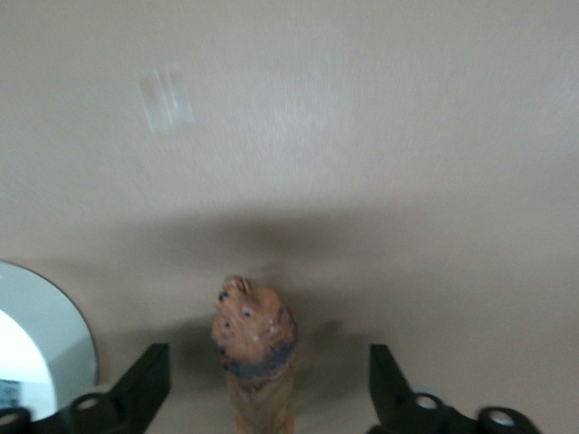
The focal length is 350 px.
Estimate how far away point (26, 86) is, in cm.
17.3
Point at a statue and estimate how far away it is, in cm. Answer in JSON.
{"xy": [255, 352], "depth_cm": 12.7}
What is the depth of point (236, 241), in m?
0.188
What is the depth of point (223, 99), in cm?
17.9
